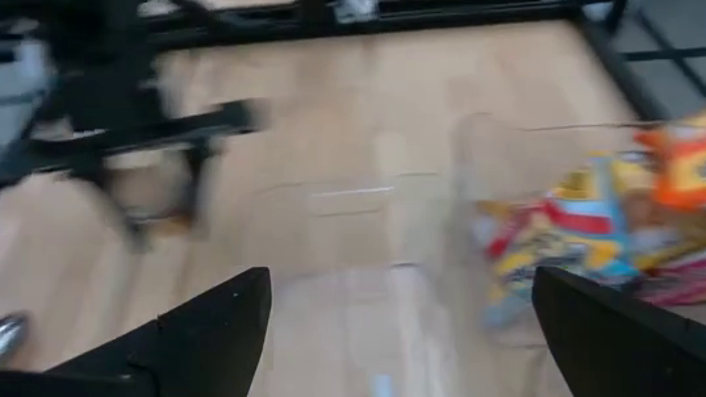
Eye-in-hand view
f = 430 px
i need the depth for point (326, 187)
Answer in a sentence. Its depth is about 45.3 centimeters.
i need the depth for point (518, 260)
Answer in a sentence. Its depth is about 32.7 centimeters.
i need the depth for point (292, 112)
Answer in a sentence. Its depth is about 53.2 centimeters.
i need the depth for point (163, 103)
Answer in a sentence. Its depth is about 30.1 centimeters.
i need the depth for point (587, 132)
Answer in a sentence. Its depth is about 48.0 centimeters.
i need the depth for point (588, 249)
Answer in a sentence. Its depth is about 30.4 centimeters.
What is the distance between point (588, 249) and point (518, 260), measured point to point? Tell me briefly. Best guess: 4.9 centimeters.
Give an estimate of the distance between point (292, 112) and point (326, 187). Tell me briefly. ~13.2 centimeters
